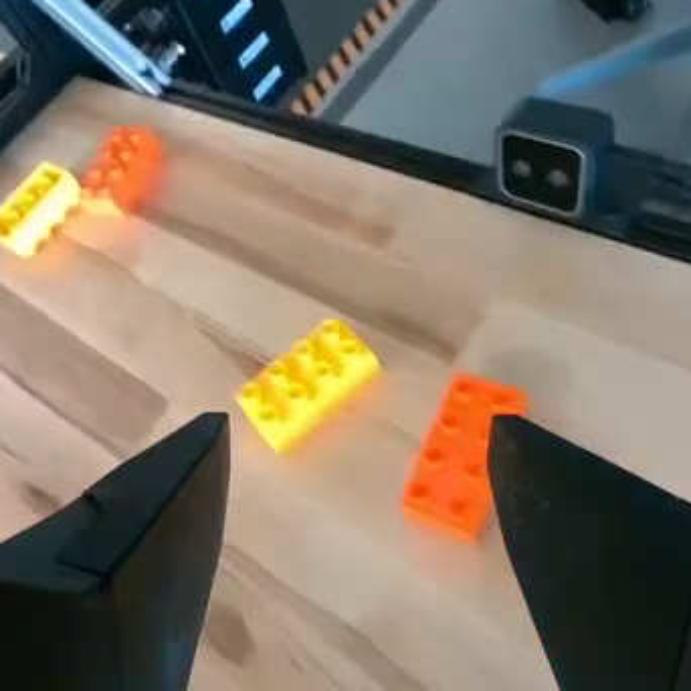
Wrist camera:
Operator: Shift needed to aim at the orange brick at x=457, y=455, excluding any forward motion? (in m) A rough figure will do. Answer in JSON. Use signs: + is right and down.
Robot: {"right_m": 0.05, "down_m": 0.08}
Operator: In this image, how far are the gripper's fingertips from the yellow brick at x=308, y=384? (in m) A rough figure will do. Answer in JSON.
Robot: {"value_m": 0.20}
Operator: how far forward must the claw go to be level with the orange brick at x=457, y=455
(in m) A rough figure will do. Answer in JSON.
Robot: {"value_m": 0.13}
